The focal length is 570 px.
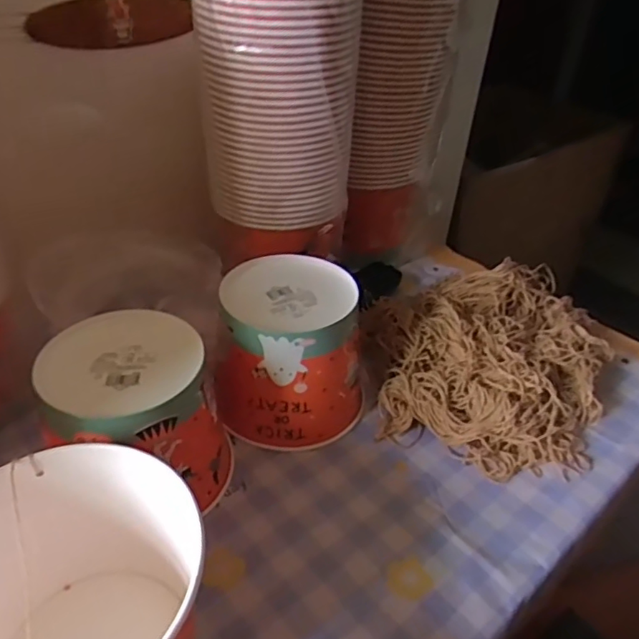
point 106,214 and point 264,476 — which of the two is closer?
point 264,476

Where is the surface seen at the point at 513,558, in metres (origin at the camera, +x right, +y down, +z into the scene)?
(0.161, 0.199, 0.473)

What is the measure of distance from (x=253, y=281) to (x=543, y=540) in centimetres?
34.8

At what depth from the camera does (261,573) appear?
45.1 cm

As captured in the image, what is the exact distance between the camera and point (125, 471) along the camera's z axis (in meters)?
0.379

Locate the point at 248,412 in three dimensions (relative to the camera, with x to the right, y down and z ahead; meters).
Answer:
(-0.069, 0.089, 0.542)

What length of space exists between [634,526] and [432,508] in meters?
0.550

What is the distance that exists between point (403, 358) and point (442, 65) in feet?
1.161

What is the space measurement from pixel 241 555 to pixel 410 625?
0.465ft

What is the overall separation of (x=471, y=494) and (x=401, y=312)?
0.205 metres

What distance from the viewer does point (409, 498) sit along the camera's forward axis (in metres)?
0.517

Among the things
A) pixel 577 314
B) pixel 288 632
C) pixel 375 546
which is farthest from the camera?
pixel 577 314

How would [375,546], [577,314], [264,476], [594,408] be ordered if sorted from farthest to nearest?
1. [577,314]
2. [594,408]
3. [264,476]
4. [375,546]

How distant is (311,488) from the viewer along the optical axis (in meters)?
0.517

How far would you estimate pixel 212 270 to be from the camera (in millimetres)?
638

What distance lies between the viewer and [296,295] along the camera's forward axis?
0.544 metres

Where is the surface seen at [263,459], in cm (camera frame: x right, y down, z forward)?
(-5.4, 13.6, 54.6)

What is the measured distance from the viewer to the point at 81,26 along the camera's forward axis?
56.2 cm

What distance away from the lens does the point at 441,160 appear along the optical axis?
1177 millimetres

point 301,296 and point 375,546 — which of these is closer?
point 375,546

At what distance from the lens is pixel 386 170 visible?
2.381 ft

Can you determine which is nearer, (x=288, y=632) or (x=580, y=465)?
(x=288, y=632)

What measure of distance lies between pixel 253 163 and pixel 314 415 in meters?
0.272
